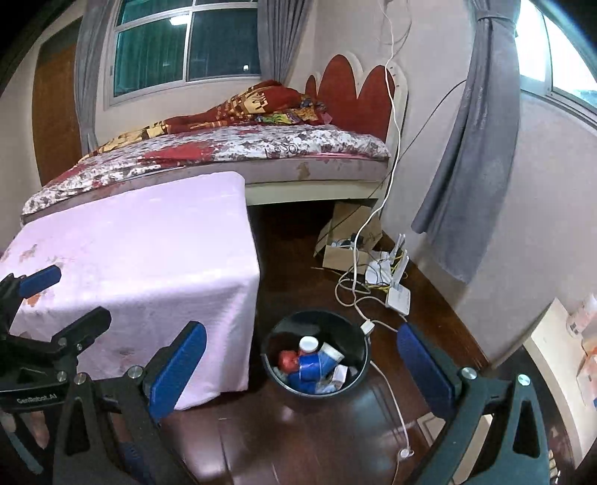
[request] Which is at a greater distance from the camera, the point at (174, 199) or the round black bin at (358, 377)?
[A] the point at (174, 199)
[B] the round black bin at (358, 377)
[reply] A
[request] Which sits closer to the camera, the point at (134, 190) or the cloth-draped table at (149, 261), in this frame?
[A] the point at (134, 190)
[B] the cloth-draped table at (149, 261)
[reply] B
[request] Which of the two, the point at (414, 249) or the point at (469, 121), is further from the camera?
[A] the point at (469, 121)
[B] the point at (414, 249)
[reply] B
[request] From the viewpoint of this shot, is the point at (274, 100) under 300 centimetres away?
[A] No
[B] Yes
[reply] B
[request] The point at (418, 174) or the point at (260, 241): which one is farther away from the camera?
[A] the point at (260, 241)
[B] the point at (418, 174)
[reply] A
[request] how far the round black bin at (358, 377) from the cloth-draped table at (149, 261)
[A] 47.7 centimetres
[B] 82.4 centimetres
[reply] A
